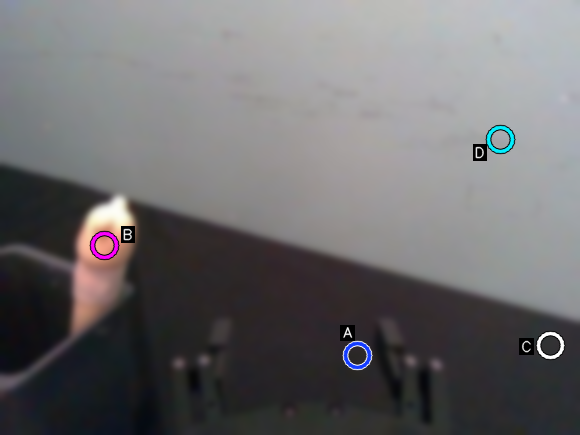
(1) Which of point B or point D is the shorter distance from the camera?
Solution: point B
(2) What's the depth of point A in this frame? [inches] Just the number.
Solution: 11.4
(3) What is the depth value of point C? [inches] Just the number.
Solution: 12.9
